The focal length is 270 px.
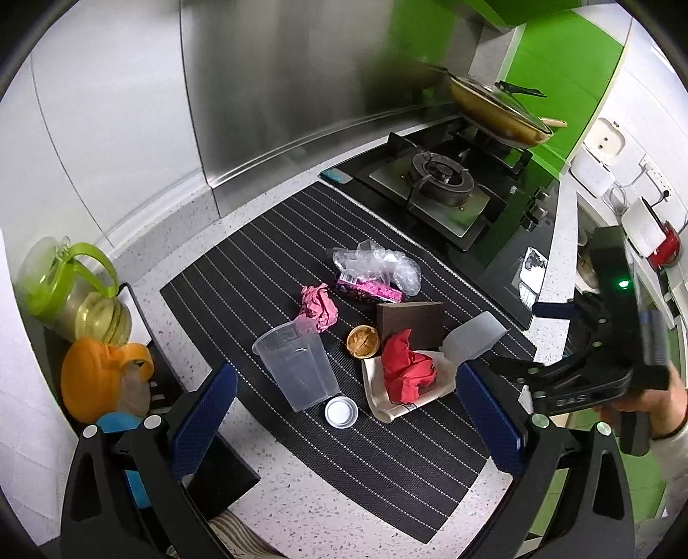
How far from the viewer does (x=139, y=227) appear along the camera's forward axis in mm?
251

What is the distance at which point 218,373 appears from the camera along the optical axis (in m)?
0.091

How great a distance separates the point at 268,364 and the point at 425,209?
32.8 centimetres

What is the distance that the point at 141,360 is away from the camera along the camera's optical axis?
0.178 meters

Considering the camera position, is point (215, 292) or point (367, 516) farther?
point (215, 292)

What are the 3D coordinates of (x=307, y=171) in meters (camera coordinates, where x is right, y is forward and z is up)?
(-0.069, 0.430, 0.211)

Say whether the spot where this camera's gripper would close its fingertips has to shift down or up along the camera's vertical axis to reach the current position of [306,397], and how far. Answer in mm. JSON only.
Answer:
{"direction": "down", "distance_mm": 55}

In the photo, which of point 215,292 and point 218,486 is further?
point 215,292

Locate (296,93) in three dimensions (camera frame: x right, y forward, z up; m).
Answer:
(-0.073, 0.300, 0.287)

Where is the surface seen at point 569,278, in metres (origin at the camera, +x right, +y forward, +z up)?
(0.456, 0.400, 0.027)

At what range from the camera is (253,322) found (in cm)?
28.2

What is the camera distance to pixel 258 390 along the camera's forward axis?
246mm

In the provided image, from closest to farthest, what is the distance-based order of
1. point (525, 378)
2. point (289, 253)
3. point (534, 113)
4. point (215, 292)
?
1. point (525, 378)
2. point (215, 292)
3. point (289, 253)
4. point (534, 113)

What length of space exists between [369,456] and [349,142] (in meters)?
0.512

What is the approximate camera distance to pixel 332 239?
354mm

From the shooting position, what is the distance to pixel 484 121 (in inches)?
19.05

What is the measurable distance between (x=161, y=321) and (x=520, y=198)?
717 mm

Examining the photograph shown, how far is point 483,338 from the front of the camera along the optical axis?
0.847 feet

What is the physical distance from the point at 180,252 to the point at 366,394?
30.4 centimetres

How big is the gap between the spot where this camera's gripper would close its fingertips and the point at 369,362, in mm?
132

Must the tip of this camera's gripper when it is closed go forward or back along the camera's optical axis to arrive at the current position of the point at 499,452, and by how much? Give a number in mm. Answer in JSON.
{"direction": "back", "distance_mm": 66}

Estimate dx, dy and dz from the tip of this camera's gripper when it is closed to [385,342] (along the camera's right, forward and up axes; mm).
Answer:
(39, 132, -17)

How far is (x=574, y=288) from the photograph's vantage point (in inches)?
15.27

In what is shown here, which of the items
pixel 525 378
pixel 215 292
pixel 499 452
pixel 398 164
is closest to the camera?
pixel 499 452

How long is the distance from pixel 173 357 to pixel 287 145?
34.2 centimetres

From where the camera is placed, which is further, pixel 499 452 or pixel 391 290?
pixel 391 290

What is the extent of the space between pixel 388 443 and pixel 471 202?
1.366 ft
